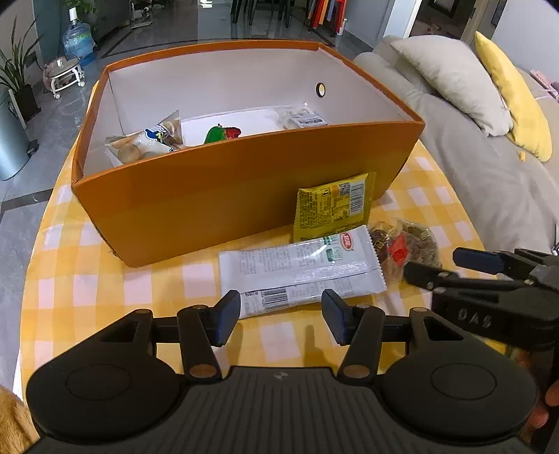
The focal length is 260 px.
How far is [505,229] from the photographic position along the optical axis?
1.269ft

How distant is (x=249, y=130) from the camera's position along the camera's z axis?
337 mm

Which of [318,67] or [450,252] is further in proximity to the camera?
[318,67]

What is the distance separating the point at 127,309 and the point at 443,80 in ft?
2.766

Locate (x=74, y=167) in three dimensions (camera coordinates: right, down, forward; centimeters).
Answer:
(-13.1, -4.2, 12.3)

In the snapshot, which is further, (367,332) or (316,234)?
(316,234)

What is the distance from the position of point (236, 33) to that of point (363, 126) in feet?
8.101

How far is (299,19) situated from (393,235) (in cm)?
345.8

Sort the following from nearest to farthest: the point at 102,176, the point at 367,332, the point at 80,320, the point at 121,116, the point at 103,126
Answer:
the point at 367,332 → the point at 102,176 → the point at 80,320 → the point at 103,126 → the point at 121,116

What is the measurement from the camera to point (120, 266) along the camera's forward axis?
0.685 feet

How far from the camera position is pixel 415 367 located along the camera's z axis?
0.056m

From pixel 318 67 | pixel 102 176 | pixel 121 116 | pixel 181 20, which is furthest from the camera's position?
pixel 181 20

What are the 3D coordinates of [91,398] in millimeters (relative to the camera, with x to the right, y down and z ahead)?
(-45, 39, 40)

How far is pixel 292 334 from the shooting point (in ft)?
0.676

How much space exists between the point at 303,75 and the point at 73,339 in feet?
1.438

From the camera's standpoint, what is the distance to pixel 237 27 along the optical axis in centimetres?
197.9

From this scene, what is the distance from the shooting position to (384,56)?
0.725 meters

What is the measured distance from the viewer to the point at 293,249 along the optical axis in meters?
0.225

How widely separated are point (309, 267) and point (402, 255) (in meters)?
0.087

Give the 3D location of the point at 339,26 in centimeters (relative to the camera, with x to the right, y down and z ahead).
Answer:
(60.6, -216.2, 203.8)

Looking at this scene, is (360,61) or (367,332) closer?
(367,332)

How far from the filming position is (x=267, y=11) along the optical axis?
2.472 metres

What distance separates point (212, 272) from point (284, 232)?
80mm
